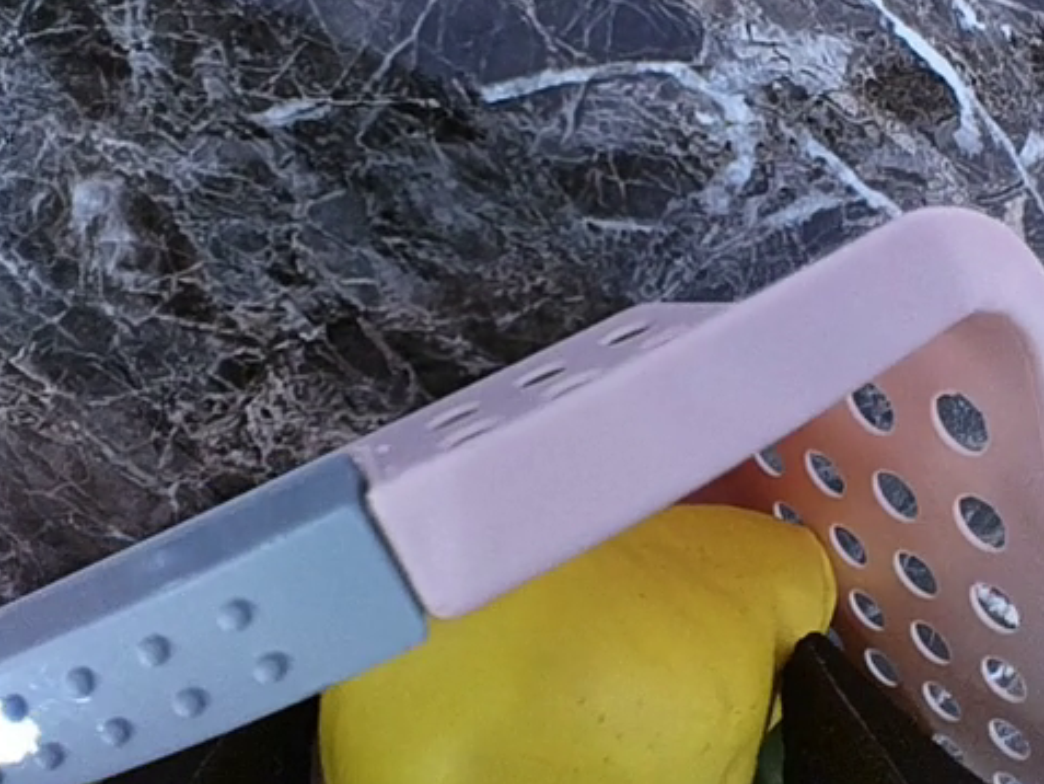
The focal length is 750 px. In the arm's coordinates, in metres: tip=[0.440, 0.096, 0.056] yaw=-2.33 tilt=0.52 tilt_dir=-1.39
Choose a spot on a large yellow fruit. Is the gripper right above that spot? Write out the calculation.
Large yellow fruit: pixel (602, 695)
Where the gripper would land: (549, 678)
Error right in the picture ≈ -0.002 m
Error up in the picture ≈ 0.011 m, after correcting for the viewing angle (in raw pixels, the point is below the landing spot)
Picture right, in the arm's axes = (cos(yaw), sin(yaw)) = (cos(-2.33), sin(-2.33)) = (-0.688, -0.725)
Picture up, in the arm's axes = (-sin(yaw), cos(yaw)) = (0.725, -0.688)
Move = error right · picture right + error up · picture up = -0.002 · (-0.688, -0.725) + 0.011 · (0.725, -0.688) = (0.009, -0.006) m
New position = tip + move = (0.440, 0.096) + (0.009, -0.006) = (0.449, 0.090) m
Length of the move = √(0.009² + (-0.006)²) = 0.011 m
Lined up (within 0.02 m)? 0.011 < 0.02, so yes
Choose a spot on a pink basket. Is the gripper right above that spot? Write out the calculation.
Pink basket: pixel (889, 329)
Where the gripper would land: (549, 678)
Error right in the picture ≈ 0.015 m
Error up in the picture ≈ 0.050 m
Picture right, in the arm's axes = (cos(yaw), sin(yaw)) = (cos(-2.33), sin(-2.33)) = (-0.688, -0.725)
Picture up, in the arm's axes = (-sin(yaw), cos(yaw)) = (0.725, -0.688)
Move = error right · picture right + error up · picture up = 0.015 · (-0.688, -0.725) + 0.050 · (0.725, -0.688) = (0.026, -0.045) m
New position = tip + move = (0.440, 0.096) + (0.026, -0.045) = (0.466, 0.051) m
Length of the move = √(0.026² + (-0.045)²) = 0.052 m
Lined up (within 0.02 m)? 0.052 ≥ 0.02, so no
